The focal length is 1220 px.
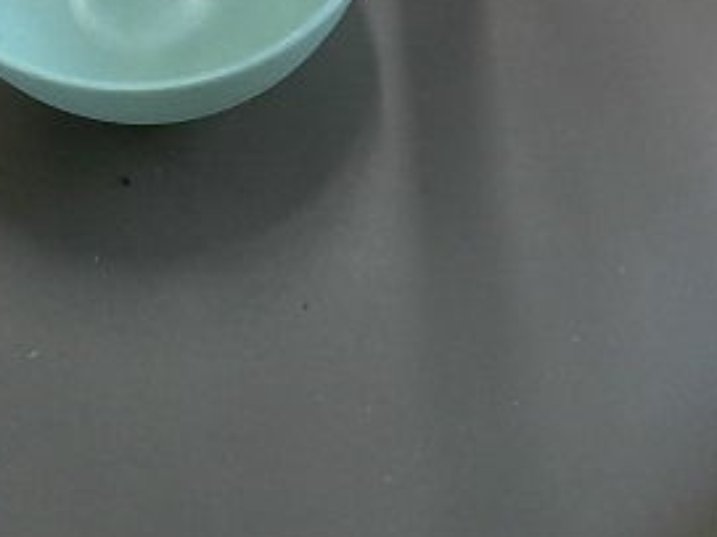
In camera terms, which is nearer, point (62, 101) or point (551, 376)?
point (62, 101)

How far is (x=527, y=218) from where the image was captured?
0.363 m

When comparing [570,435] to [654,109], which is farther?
[654,109]

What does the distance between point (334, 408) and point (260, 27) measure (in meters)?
0.113

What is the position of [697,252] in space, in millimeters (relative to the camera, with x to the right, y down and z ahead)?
(98, -4, 362)

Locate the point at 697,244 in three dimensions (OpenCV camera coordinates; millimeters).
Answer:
(98, -6, 363)

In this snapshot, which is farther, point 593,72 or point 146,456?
point 593,72

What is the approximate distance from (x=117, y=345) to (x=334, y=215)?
0.073 m

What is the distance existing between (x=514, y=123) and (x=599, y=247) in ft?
0.150

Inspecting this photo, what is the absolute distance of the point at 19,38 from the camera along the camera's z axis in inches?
13.91

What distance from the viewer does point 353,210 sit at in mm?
361

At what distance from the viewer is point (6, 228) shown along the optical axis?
353 millimetres

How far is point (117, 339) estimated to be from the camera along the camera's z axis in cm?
34.3

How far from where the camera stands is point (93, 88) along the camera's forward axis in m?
0.307

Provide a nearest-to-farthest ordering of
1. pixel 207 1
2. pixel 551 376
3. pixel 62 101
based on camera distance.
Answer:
pixel 62 101
pixel 551 376
pixel 207 1

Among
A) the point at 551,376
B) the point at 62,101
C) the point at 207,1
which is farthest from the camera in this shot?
the point at 207,1

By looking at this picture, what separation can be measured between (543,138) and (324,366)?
9.7 cm

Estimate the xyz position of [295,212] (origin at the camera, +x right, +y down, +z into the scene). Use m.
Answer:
(-0.019, -0.016, 0.360)

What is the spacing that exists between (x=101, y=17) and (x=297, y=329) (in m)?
0.111

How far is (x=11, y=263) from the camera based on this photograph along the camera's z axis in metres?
0.350

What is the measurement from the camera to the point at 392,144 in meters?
0.369

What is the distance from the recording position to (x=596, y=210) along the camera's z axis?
1.198 feet

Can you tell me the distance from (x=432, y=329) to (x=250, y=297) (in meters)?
0.053
